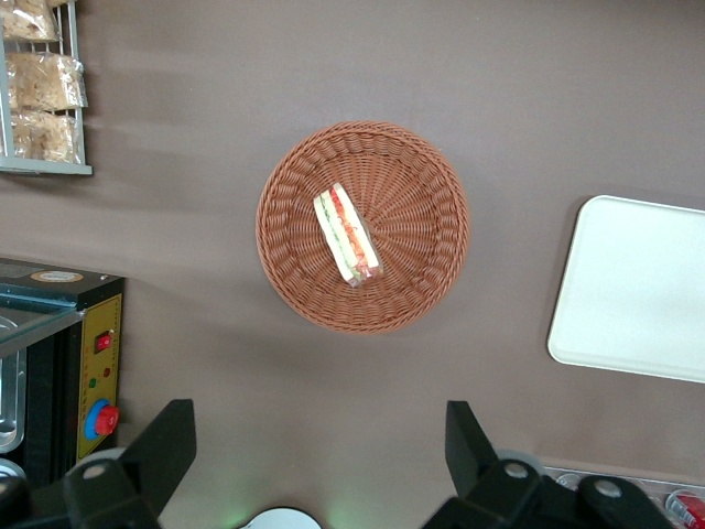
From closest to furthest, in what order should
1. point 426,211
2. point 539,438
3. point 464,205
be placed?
point 464,205 → point 426,211 → point 539,438

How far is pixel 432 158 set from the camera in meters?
0.57

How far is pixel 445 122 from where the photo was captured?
61.5 cm

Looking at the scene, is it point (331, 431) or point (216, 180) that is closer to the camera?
point (216, 180)

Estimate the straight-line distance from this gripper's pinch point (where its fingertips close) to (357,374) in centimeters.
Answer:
53.5

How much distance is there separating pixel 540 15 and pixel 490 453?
66.0 cm

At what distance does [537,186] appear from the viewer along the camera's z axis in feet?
2.07

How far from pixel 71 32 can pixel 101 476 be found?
2.258 ft

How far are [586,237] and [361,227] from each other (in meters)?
0.35

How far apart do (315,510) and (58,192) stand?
25.86 inches

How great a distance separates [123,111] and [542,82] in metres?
0.60

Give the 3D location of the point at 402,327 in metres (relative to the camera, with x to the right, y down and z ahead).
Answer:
(0.074, 0.090, 0.672)

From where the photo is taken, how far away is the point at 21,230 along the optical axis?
64.4cm

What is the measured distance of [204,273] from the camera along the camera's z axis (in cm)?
65.6

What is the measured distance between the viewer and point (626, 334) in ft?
2.20

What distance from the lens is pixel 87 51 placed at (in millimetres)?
598

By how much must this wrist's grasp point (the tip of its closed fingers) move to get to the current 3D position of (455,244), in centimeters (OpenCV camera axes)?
(15.1, -8.9, 43.2)

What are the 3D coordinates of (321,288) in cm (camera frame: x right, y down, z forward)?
(-5.2, 2.7, 64.3)

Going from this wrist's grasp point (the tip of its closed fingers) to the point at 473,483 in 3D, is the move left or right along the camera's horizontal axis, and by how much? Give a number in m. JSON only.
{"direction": "right", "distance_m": 0.044}

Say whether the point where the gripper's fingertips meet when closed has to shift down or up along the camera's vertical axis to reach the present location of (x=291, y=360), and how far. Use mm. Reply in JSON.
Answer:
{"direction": "down", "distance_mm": 92}

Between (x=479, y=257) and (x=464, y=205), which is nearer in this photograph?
(x=464, y=205)

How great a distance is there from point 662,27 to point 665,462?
677 mm

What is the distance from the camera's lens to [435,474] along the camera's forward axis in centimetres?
71.9

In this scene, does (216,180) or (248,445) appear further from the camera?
(248,445)

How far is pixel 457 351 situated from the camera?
67.9 centimetres

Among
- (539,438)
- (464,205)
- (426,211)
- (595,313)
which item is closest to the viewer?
(464,205)

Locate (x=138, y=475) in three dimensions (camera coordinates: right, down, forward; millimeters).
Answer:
(-57, 54, 112)
